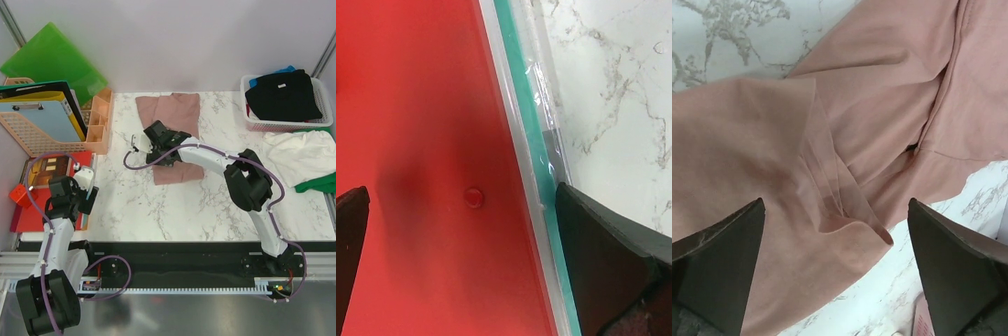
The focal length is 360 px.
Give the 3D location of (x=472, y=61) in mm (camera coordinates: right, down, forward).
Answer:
(-12, -42, 140)

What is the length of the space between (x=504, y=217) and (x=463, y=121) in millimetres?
43

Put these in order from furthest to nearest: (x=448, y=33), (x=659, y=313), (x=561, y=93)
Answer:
(x=561, y=93), (x=448, y=33), (x=659, y=313)

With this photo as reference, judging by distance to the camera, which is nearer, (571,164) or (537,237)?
(537,237)

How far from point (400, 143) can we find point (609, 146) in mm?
92

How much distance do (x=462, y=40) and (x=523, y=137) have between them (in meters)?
0.045

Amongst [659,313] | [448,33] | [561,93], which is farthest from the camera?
[561,93]

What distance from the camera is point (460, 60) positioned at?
141 millimetres

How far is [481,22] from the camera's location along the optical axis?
0.136 metres

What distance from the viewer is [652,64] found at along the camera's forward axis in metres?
0.153

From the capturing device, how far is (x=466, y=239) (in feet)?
0.513

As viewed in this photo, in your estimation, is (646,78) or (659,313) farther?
(646,78)

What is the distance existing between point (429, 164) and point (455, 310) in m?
0.068

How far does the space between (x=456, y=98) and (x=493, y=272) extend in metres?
0.075

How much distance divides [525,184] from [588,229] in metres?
0.037

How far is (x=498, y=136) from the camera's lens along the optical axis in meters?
0.144

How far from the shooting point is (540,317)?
155 millimetres

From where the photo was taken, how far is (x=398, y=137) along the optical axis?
155 mm

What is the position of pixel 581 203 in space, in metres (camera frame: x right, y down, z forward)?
(0.026, 0.012, 0.124)

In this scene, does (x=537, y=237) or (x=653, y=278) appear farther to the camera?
(x=537, y=237)

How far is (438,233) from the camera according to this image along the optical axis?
0.524 ft

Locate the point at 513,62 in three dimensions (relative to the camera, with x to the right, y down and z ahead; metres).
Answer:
(0.003, -0.041, 0.140)

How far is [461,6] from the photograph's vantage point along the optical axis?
13.6cm
